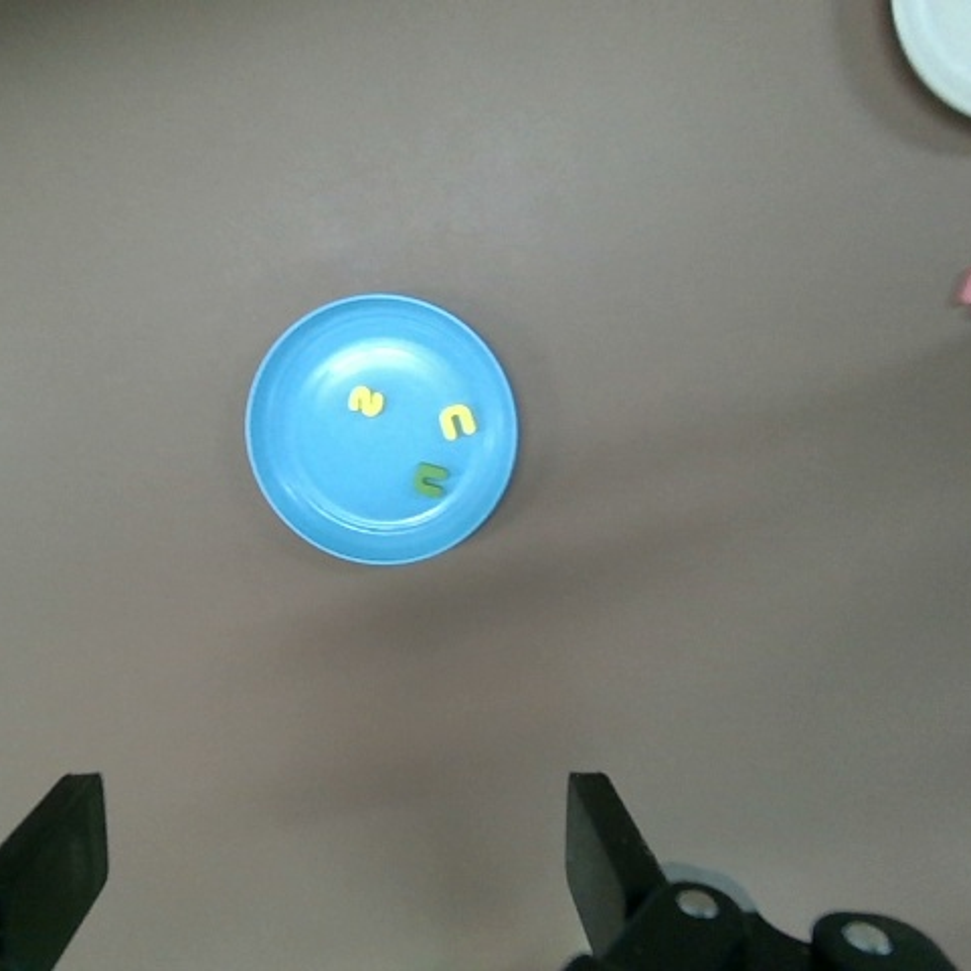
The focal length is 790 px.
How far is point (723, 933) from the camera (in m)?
0.098
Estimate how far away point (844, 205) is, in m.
0.525
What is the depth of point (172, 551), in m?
0.628
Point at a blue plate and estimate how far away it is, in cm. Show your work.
Position in the image: (379, 405)
Edges: (247, 429), (516, 429)
Size in pixels = 516 - 247 = 269 px
Real size ≈ 19.6 cm
Distance from the camera = focal length · real size / size in pixels = 790 · 19.6 / 269 = 57.6 cm
